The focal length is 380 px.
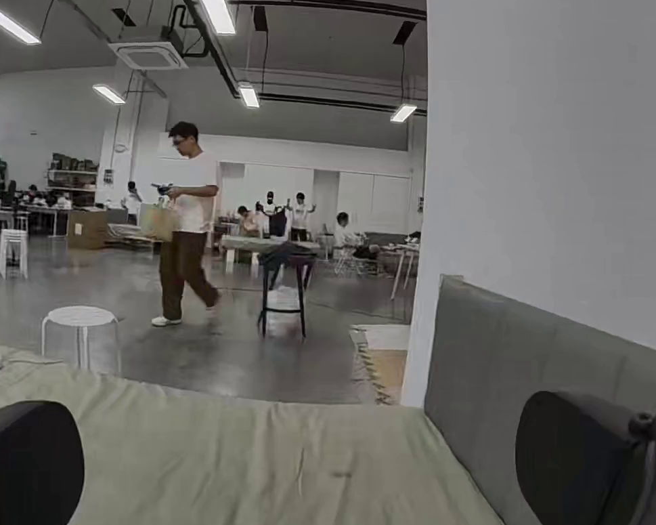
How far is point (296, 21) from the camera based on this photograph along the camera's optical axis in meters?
7.347

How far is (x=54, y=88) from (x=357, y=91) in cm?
801.0

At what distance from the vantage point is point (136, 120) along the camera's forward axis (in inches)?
305.58

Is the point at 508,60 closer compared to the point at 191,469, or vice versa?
the point at 191,469

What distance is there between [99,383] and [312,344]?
2272 mm

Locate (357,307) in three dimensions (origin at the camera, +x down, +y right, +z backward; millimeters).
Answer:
(547, 364, -4683)

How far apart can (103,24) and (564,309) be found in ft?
33.594

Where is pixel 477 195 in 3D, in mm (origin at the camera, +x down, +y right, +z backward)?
(-173, 410, -994)

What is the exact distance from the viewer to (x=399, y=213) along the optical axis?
27.469 feet

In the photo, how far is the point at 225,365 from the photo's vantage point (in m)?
2.483

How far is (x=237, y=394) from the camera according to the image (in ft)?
6.777

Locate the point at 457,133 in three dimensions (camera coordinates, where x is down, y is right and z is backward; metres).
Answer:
(-0.401, 0.419, -1.141)

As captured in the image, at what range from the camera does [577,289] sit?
54.7 centimetres

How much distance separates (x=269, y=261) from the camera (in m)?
3.087

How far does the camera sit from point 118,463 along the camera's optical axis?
0.619 m

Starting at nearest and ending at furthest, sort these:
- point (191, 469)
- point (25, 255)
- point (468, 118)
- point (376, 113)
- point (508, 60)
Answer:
point (191, 469)
point (508, 60)
point (468, 118)
point (25, 255)
point (376, 113)

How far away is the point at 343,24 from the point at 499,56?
8.113m

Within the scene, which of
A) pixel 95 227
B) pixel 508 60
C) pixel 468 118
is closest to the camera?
pixel 508 60

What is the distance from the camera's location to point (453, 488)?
2.241ft

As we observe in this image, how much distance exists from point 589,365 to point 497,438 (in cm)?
27.1

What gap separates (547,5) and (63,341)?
3.027 m

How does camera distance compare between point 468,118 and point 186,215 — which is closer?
point 468,118

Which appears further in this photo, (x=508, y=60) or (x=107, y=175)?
(x=107, y=175)
